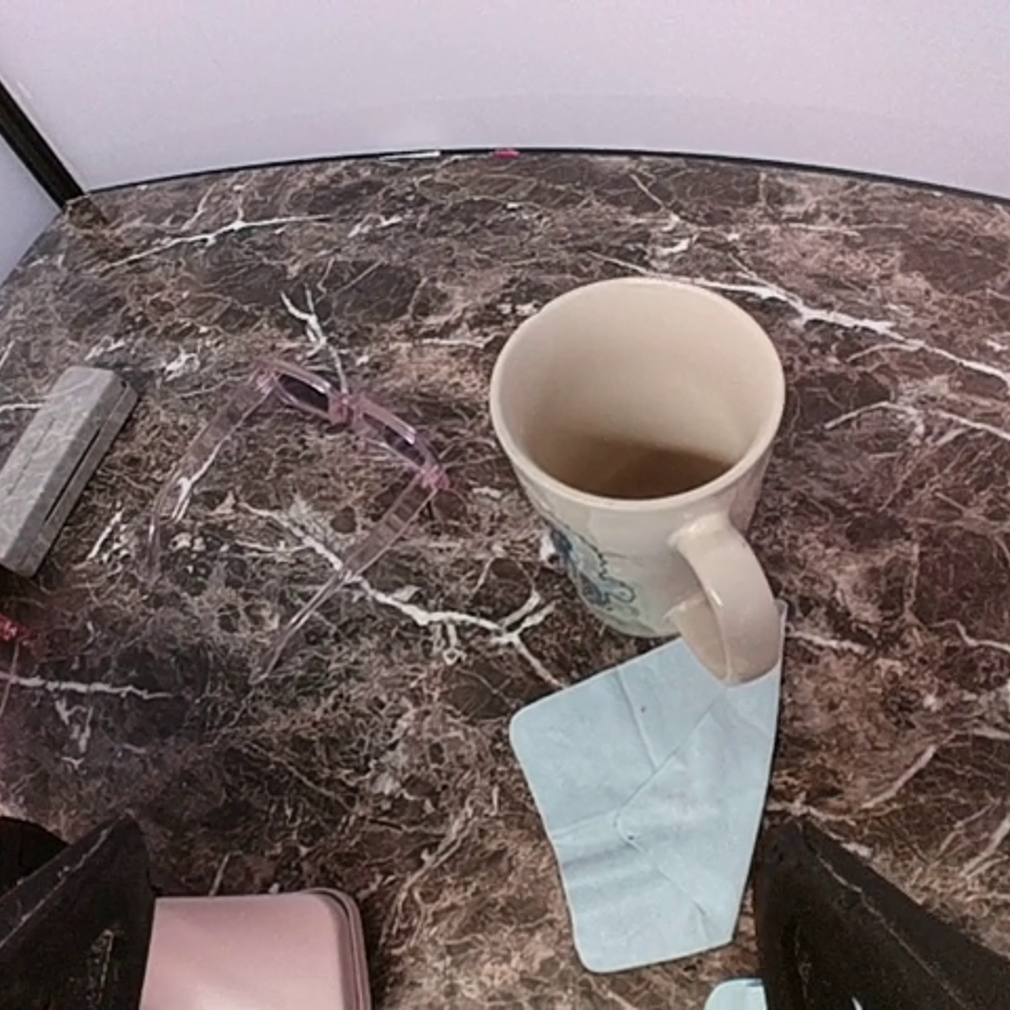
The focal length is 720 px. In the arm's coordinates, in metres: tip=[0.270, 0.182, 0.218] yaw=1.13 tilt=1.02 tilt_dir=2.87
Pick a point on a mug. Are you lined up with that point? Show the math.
Mug: pixel (638, 451)
Going straight down, the gripper lands at: (591, 889)
Error right in the image: about 0.040 m
Error up in the image: about 0.165 m
Image right, in the arm's axes = (cos(yaw), sin(yaw)) = (cos(1.13), sin(1.13)) = (0.427, 0.904)
Image up, in the arm's axes = (-sin(yaw), cos(yaw)) = (-0.904, 0.427)
Move = error right * image right + error up * image up = 0.040 * (0.427, 0.904) + 0.165 * (-0.904, 0.427) = (-0.132, 0.107) m
Target = tip + move = (0.270, 0.182) + (-0.132, 0.107) = (0.138, 0.289) m
Length of the move = sqrt((-0.132)^2 + 0.107^2) = 0.170 m
Lined up (within 0.02 m)? 0.170 >= 0.02, so no
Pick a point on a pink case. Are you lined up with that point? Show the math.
Pink case: pixel (255, 954)
Going straight down, the gripper lands at: (591, 889)
Error right in the image: about -0.138 m
Error up in the image: about -0.030 m
Image right, in the arm's axes = (cos(yaw), sin(yaw)) = (cos(1.13), sin(1.13)) = (0.427, 0.904)
Image up, in the arm's axes = (-sin(yaw), cos(yaw)) = (-0.904, 0.427)
Move = error right * image right + error up * image up = -0.138 * (0.427, 0.904) + (-0.030) * (-0.904, 0.427) = (-0.032, -0.138) m
Target = tip + move = (0.270, 0.182) + (-0.032, -0.138) = (0.238, 0.044) m
Length of the move = sqrt((-0.032)^2 + (-0.138)^2) = 0.142 m
Lined up (within 0.02 m)? 0.142 >= 0.02, so no
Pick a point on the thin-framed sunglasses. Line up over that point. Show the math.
Thin-framed sunglasses: pixel (348, 413)
Going straight down, the gripper lands at: (591, 889)
Error right in the image: about -0.119 m
Error up in the image: about 0.264 m
Image right, in the arm's axes = (cos(yaw), sin(yaw)) = (cos(1.13), sin(1.13)) = (0.427, 0.904)
Image up, in the arm's axes = (-sin(yaw), cos(yaw)) = (-0.904, 0.427)
Move = error right * image right + error up * image up = -0.119 * (0.427, 0.904) + 0.264 * (-0.904, 0.427) = (-0.289, 0.005) m
Target = tip + move = (0.270, 0.182) + (-0.289, 0.005) = (-0.019, 0.187) m
Length of the move = sqrt((-0.289)^2 + 0.005^2) = 0.289 m
Lined up already (within 0.02 m)? 0.289 >= 0.02, so no
